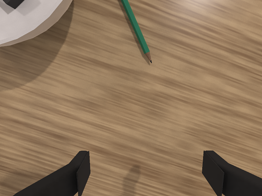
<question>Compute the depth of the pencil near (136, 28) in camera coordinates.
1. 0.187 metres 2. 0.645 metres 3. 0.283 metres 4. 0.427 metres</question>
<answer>1. 0.187 metres</answer>
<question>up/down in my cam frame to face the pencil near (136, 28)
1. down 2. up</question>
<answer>2. up</answer>
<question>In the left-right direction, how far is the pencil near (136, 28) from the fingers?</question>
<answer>Left: 0.006 metres.</answer>
